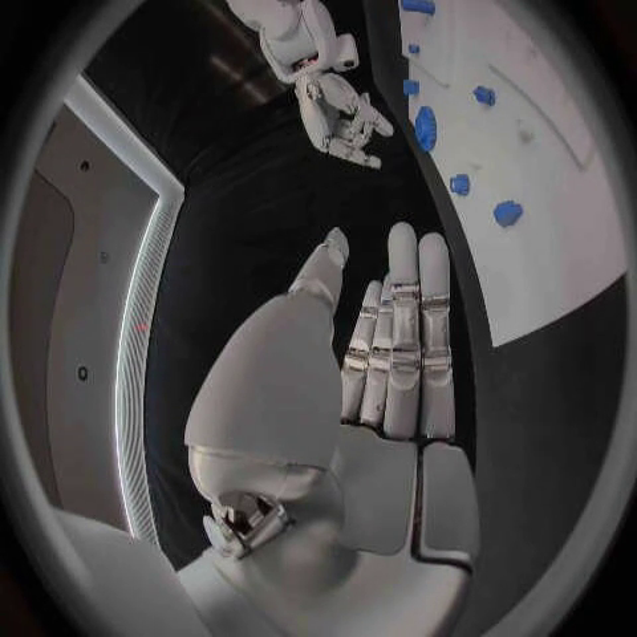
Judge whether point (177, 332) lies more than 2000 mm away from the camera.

no

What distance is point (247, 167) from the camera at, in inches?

44.9 in from the camera.

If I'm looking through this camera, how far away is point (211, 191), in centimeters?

118.4 cm.

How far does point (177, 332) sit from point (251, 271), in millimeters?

I'd say 522 mm.

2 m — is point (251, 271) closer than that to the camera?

yes

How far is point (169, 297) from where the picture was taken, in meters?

Estimated at 0.922 m.

